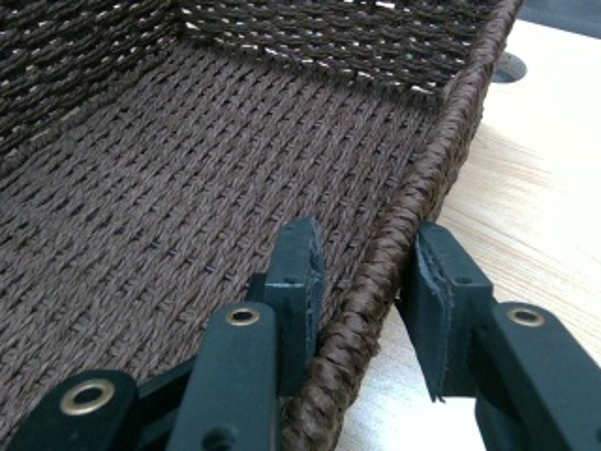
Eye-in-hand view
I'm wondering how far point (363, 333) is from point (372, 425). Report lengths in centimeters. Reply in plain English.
Somewhere around 12.2 cm.
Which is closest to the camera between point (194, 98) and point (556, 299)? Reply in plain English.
Point (556, 299).
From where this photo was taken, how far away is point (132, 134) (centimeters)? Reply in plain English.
Its depth is about 27.5 cm.
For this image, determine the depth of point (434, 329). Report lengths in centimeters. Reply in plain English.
I'd say 7.9 cm.
